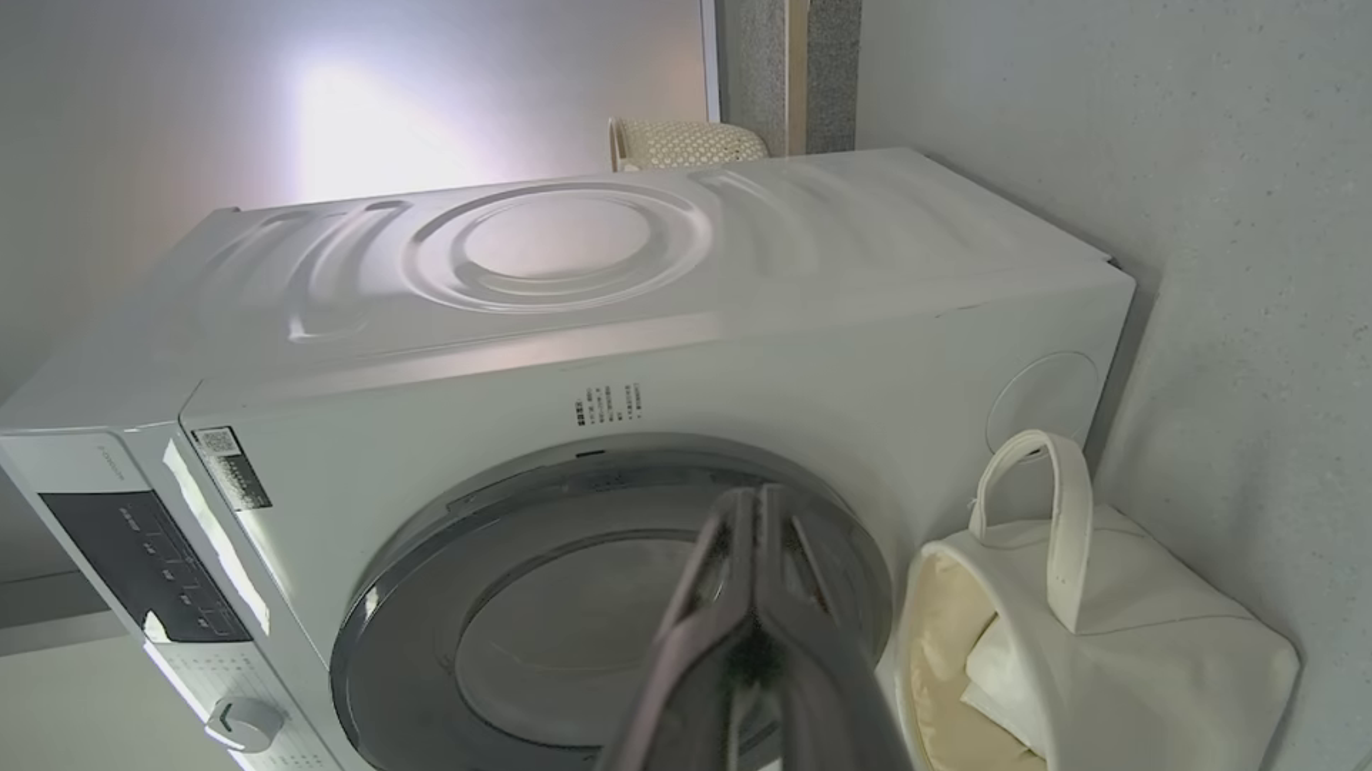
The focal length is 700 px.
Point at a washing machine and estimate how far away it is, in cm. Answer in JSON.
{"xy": [372, 451], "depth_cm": 46.6}
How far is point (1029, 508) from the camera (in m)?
0.622
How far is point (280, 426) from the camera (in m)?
0.437
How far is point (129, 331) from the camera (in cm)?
50.1
